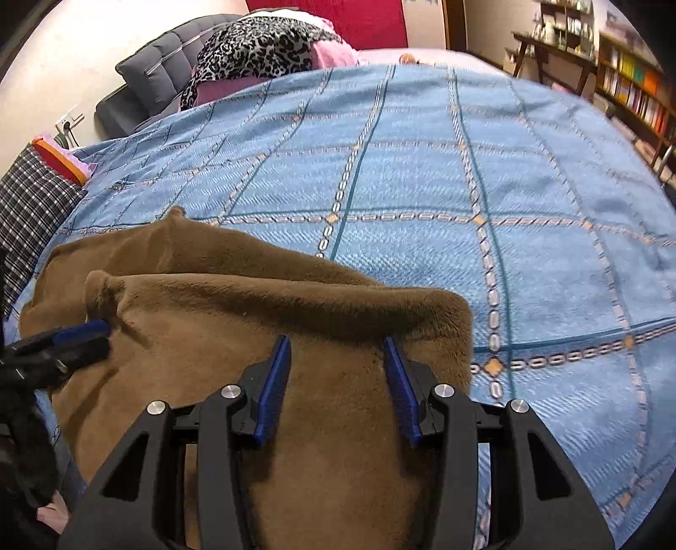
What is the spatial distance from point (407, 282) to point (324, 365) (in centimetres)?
8.7

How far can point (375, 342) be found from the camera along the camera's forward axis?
0.414 feet

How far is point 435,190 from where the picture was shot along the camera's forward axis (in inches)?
9.15

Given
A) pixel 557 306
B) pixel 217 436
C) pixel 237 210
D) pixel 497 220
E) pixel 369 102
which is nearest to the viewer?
pixel 217 436

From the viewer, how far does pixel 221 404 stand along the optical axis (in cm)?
6.7

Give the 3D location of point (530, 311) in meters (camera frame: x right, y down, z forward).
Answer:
(0.136, 0.023, 0.143)

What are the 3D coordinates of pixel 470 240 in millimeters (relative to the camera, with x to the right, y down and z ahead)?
(111, -30, 192)

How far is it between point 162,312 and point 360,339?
0.448ft

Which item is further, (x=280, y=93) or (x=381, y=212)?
(x=280, y=93)

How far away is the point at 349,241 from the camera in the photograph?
0.696ft

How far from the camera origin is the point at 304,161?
11.82 inches

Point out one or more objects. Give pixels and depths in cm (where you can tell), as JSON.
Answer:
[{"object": "grey cushion", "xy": [156, 72]}, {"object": "blue checked bedspread", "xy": [423, 169], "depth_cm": 25.3}, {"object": "brown fleece pants", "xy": [324, 395], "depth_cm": 11.4}, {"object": "leopard-print cloth", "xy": [258, 47]}]

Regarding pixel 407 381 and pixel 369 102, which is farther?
pixel 369 102

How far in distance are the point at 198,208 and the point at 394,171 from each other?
24.0 centimetres

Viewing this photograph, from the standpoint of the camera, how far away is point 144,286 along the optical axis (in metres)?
0.161

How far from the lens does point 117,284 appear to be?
0.559 feet

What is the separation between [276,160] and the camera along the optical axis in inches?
12.40

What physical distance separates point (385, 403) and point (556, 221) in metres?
0.234
